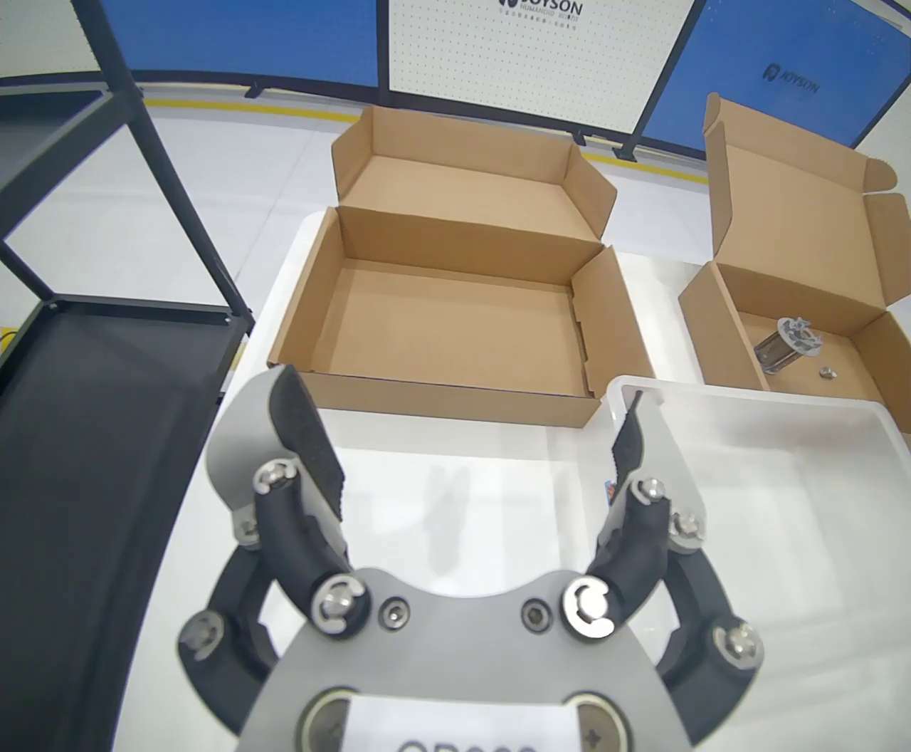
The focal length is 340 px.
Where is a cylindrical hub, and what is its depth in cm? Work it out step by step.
Pixel: (792, 340)
Edges: (777, 321), (794, 360)
Size in pixels = √((794 − 777)² + (360 − 321)²) = 43 px
Physical size ≈ 5.0 cm
Distance = focal length × physical size ÷ size in pixels = 340 × 5.0 ÷ 43 = 39.5 cm
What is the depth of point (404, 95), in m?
1.64
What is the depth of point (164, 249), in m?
1.07
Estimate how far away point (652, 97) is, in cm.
160.0
